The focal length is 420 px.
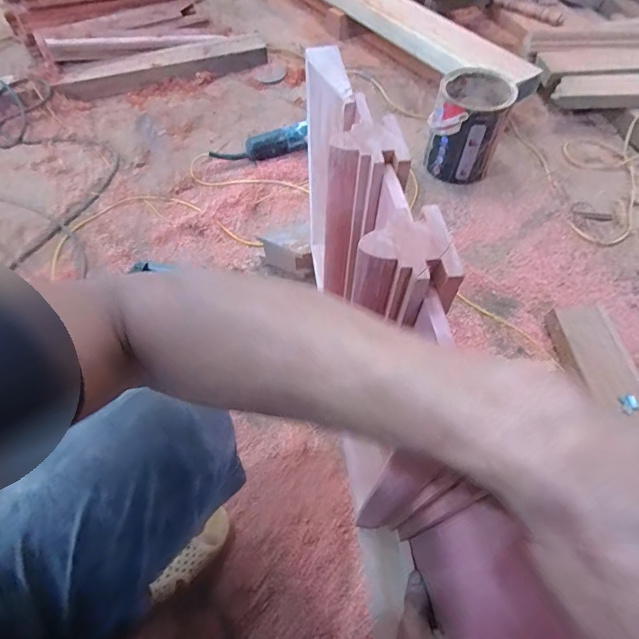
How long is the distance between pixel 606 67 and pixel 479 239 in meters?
0.76

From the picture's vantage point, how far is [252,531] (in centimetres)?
64.7

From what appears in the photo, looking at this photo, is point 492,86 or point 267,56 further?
point 267,56

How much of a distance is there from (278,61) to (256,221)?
2.458 feet

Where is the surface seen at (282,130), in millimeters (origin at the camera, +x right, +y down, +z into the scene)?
(-96, -488, 1097)

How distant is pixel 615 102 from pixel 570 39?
1.021 feet

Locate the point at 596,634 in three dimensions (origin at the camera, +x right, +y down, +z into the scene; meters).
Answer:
(0.096, 0.109, 0.147)

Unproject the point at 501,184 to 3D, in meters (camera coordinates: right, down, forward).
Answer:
(0.468, -0.346, 1.091)

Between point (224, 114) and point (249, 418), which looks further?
point (224, 114)

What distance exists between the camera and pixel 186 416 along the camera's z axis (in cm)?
34.8

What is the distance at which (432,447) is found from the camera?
0.551 ft

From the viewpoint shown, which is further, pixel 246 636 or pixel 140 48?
pixel 140 48

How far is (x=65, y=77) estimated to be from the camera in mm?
1235

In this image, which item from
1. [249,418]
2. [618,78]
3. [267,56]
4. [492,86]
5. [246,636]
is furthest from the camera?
[267,56]

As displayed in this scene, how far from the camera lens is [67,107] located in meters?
1.24

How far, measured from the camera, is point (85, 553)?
335 millimetres

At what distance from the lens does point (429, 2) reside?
1.52 metres

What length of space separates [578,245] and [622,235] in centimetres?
10.8

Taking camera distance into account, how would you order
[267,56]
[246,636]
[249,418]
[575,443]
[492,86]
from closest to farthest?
[575,443] < [246,636] < [249,418] < [492,86] < [267,56]

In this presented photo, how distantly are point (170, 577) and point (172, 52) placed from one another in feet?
4.71

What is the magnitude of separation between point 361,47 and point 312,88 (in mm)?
1136

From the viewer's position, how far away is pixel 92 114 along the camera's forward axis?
1246mm

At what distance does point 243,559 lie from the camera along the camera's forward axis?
62.9 cm
